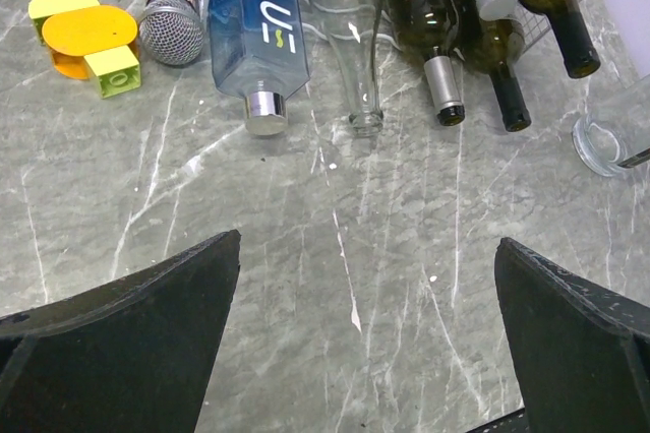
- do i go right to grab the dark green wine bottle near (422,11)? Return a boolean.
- True
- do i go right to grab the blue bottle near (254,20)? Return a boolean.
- False
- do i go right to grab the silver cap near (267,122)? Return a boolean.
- False
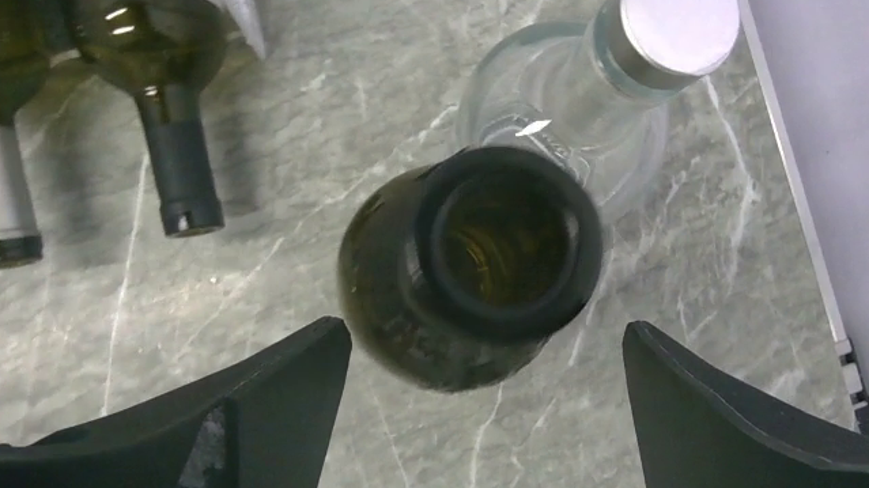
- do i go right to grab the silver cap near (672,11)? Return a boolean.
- True
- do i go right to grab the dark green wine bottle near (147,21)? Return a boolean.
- False
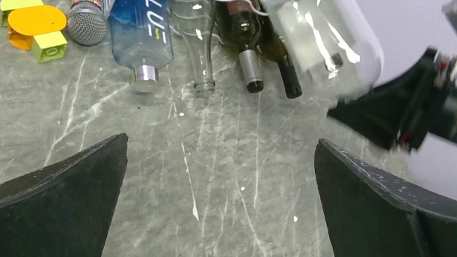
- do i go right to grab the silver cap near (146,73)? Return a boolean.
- False
